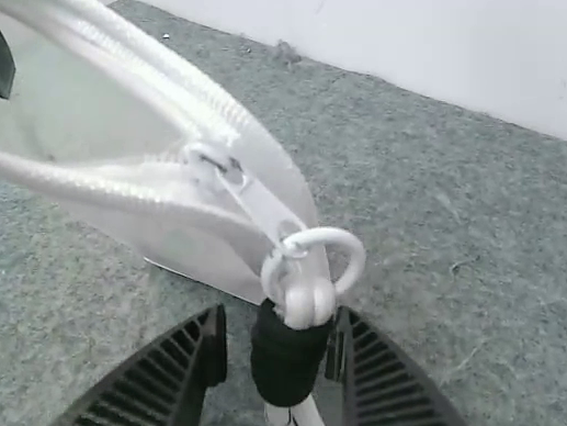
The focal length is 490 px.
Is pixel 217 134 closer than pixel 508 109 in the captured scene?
Yes

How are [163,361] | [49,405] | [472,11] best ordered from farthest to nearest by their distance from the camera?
1. [472,11]
2. [49,405]
3. [163,361]

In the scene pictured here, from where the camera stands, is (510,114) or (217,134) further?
(510,114)

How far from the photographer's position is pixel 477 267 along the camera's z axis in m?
0.29

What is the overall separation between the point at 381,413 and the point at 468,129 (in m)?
0.34

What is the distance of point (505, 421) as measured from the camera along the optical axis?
0.750ft

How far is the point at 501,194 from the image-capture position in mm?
334

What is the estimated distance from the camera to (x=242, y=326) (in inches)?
10.30

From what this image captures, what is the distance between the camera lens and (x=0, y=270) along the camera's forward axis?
11.68 inches

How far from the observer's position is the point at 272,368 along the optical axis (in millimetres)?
121

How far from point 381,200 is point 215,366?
0.766 feet

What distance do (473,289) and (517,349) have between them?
3.9 cm

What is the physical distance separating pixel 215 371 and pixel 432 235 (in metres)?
0.22

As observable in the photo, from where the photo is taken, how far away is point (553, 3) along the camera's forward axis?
34.8cm

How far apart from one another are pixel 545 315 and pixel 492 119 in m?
0.18

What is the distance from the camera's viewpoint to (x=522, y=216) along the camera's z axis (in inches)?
12.55

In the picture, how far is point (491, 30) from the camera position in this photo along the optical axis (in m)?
0.38

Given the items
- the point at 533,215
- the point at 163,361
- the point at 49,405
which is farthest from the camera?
the point at 533,215

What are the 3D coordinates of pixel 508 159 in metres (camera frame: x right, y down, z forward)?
(0.159, -0.038, 0.358)

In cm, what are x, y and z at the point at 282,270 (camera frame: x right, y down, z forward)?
(0.0, 1.3, 11.4)

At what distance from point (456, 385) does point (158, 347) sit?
182 millimetres

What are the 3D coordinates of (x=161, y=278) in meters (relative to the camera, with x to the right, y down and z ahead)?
(-0.072, 0.039, 0.290)

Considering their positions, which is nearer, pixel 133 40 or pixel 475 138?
pixel 133 40
